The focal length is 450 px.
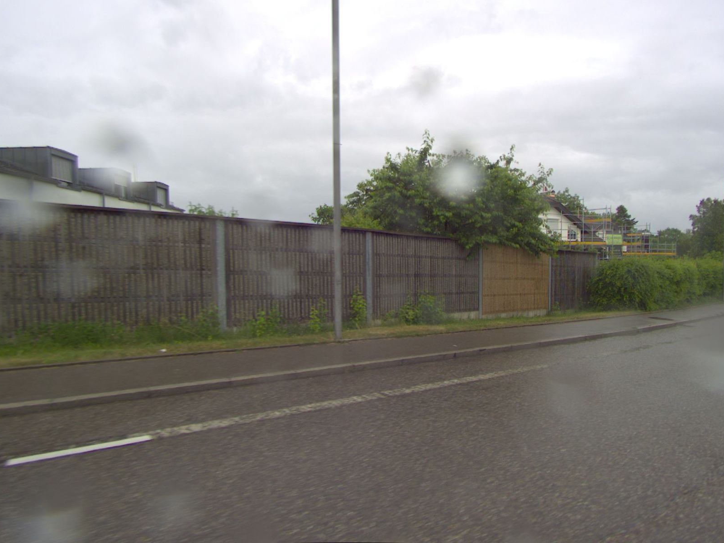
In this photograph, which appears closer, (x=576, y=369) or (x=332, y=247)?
(x=576, y=369)

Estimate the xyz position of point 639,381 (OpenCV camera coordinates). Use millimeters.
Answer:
(4006, 1523, 6510)

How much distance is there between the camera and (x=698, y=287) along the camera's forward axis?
26840 mm

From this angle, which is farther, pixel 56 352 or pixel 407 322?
pixel 407 322

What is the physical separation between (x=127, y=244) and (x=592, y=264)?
19980mm

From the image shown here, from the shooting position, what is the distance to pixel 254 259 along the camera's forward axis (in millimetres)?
9429

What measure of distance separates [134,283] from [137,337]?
3.25 feet

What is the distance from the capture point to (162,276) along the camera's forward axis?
845 centimetres

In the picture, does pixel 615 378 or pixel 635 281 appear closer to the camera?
pixel 615 378

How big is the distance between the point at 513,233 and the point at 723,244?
33.6 m

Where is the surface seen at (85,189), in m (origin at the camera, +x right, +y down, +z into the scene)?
(-13.51, -3.85, 21.55)

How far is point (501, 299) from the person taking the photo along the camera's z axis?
51.1ft

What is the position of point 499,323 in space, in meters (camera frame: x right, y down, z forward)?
(3.61, 1.33, 11.80)

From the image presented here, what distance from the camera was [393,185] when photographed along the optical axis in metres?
13.3

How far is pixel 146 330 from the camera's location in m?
8.16

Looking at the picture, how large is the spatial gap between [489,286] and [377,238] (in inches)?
217

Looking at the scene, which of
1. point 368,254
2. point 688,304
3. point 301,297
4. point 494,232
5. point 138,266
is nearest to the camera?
point 138,266

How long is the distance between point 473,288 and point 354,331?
245 inches

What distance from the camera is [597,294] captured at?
19422 millimetres

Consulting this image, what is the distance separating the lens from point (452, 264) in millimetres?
13481

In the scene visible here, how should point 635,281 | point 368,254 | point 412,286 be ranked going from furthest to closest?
point 635,281, point 412,286, point 368,254

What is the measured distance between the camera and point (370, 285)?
11140 mm

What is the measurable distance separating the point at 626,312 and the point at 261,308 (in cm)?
1377
